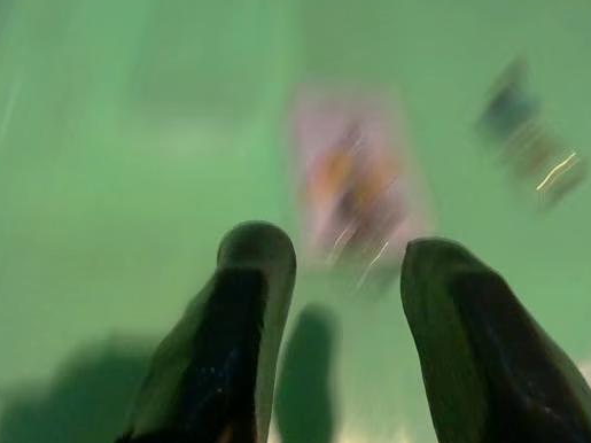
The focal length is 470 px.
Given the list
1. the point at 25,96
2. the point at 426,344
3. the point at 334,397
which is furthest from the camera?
the point at 25,96

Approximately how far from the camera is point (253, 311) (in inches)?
2.72

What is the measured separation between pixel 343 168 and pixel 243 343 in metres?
0.159

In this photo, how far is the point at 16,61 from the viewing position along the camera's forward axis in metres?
0.212

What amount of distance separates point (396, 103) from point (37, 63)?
0.569 feet

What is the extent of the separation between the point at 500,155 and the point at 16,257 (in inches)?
8.77

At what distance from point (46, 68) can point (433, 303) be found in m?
0.208

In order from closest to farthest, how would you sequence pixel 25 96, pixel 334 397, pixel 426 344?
pixel 426 344 < pixel 334 397 < pixel 25 96

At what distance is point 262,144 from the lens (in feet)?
0.701

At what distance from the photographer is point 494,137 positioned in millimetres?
240

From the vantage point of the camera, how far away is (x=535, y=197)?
22.8cm

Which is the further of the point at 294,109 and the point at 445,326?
the point at 294,109

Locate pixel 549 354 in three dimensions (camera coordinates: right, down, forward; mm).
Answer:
(35, 18, 62)

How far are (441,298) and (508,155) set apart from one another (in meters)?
0.187

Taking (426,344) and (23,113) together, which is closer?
(426,344)

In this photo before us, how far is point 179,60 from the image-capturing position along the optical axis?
23.0cm

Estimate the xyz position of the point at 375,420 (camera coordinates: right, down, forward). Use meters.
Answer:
(0.029, 0.072, 0.168)

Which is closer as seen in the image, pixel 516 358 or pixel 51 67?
pixel 516 358

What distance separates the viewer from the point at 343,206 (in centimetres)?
20.5

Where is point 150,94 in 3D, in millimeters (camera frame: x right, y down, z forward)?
(-67, -59, 217)

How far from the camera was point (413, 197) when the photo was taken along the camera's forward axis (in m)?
0.214

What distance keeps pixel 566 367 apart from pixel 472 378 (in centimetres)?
1.2

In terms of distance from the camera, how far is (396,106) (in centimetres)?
23.9
